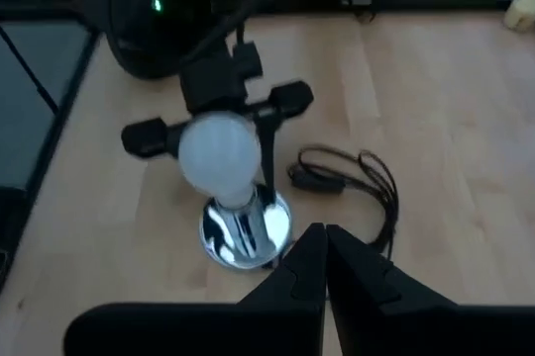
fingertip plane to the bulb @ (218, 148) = 4.9 inches
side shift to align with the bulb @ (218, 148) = 2.5 inches to the left
